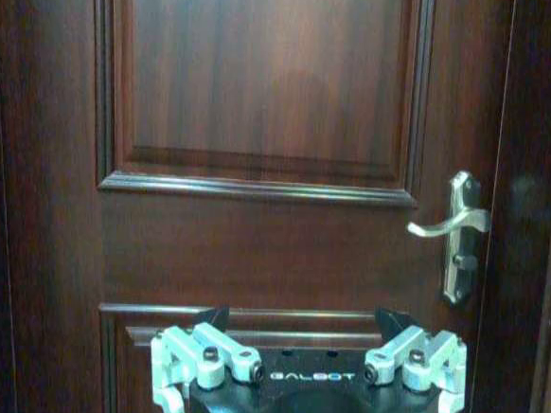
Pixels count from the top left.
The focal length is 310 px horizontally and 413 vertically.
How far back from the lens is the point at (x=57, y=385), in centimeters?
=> 40.4 cm
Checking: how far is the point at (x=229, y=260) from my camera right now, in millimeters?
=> 409 mm
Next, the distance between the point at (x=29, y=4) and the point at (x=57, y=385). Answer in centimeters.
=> 34.7 cm
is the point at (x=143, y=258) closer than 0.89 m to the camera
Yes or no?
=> Yes
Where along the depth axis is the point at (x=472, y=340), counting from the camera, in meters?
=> 0.441 m
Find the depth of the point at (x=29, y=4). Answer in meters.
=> 0.359 m
